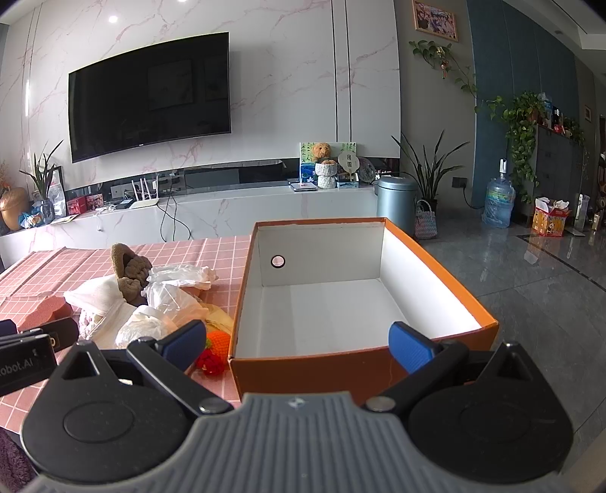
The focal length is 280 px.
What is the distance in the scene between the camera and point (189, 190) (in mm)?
1782

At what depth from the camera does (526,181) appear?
6.158ft

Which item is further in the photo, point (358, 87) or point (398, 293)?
point (358, 87)

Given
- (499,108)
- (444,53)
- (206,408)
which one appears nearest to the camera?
(206,408)

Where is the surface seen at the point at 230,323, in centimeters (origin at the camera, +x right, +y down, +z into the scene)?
(-9.3, 9.2, 37.0)

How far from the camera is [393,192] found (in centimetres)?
152.1

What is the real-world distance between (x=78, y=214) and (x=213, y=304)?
1.870m

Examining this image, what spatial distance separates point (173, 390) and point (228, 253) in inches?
22.13

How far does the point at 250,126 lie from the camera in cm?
168.7

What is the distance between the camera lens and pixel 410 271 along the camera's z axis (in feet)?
1.131

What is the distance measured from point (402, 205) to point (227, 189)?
1.115 metres

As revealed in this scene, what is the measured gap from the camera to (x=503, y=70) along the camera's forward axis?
1.640 m

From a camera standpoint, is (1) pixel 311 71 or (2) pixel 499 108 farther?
(2) pixel 499 108

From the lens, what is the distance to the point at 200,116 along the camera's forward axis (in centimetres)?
152.2

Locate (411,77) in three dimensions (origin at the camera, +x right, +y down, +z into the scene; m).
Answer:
(0.828, -1.320, 1.681)

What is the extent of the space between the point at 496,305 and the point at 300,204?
1.213m

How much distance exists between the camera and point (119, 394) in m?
0.059

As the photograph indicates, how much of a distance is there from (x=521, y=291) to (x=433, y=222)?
30.56 inches

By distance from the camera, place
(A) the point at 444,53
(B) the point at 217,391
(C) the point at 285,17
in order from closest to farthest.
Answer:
(B) the point at 217,391 < (C) the point at 285,17 < (A) the point at 444,53

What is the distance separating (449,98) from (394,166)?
78.9cm

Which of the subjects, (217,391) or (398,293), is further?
(398,293)

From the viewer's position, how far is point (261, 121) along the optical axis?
1.682 meters

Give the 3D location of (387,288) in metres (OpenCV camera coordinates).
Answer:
(0.138, 0.052, 0.429)
